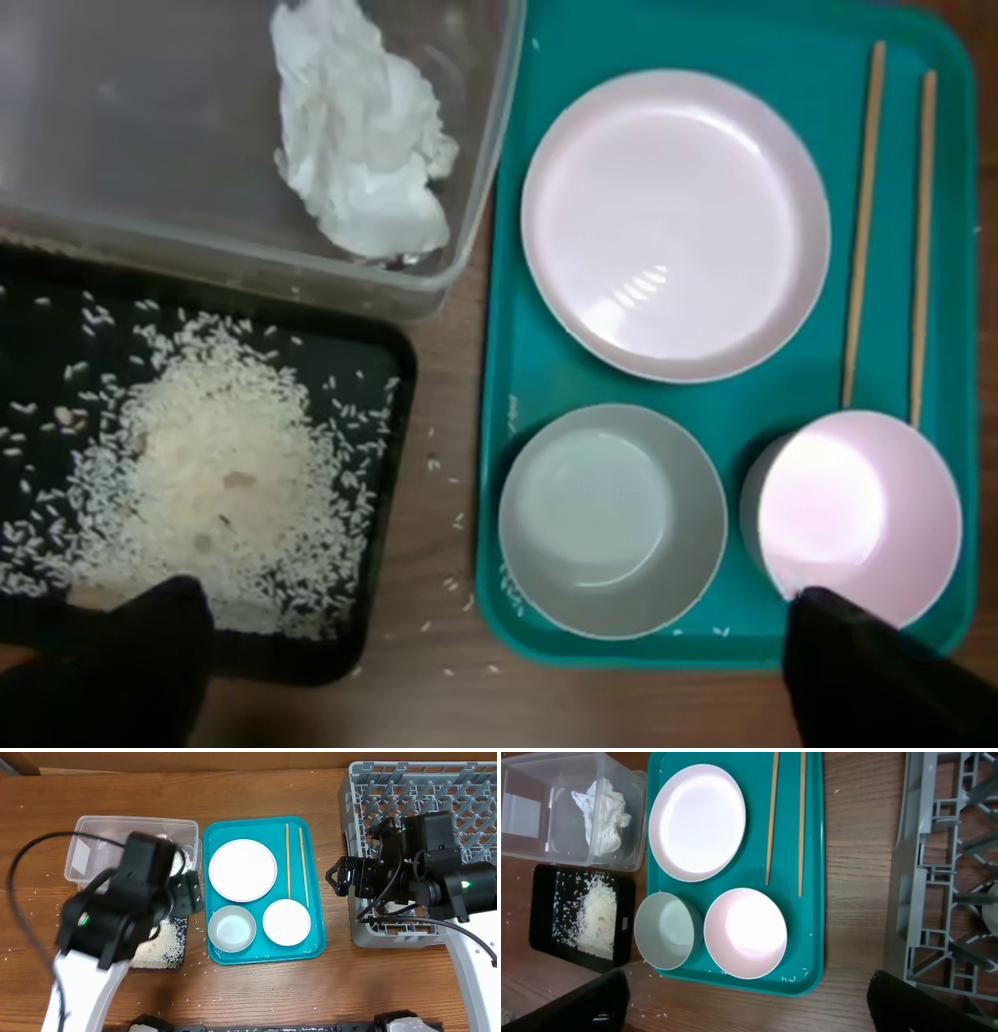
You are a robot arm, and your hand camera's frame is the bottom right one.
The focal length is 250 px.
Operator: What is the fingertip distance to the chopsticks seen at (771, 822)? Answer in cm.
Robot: 30.0 centimetres
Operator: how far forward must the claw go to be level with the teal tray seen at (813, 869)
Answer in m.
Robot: 0.252 metres
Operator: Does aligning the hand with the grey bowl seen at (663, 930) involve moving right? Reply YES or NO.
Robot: NO
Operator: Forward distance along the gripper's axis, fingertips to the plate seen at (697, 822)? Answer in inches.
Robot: 13.8 inches
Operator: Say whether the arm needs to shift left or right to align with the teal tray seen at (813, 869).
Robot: Right
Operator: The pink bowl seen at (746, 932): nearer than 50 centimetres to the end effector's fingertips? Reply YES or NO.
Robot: YES
